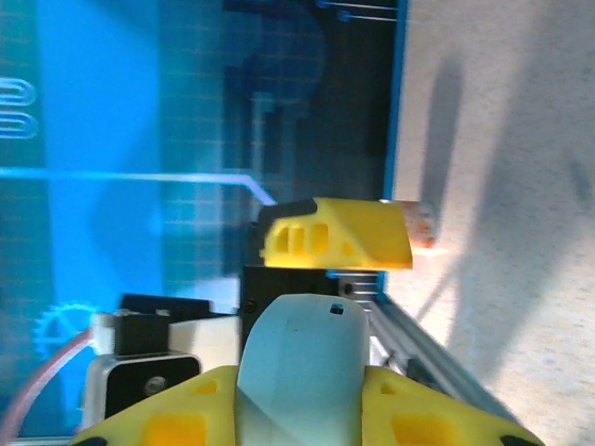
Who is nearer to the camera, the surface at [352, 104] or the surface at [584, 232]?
The surface at [584, 232] sits closer.
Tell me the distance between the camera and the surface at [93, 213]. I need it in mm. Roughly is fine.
I'd estimate 736 millimeters.
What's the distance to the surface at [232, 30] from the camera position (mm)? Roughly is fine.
The depth is 720 millimeters.
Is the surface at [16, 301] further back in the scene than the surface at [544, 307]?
Yes.
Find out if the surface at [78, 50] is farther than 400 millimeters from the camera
Yes.
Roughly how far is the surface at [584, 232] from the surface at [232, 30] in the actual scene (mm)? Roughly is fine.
About 625 millimeters.
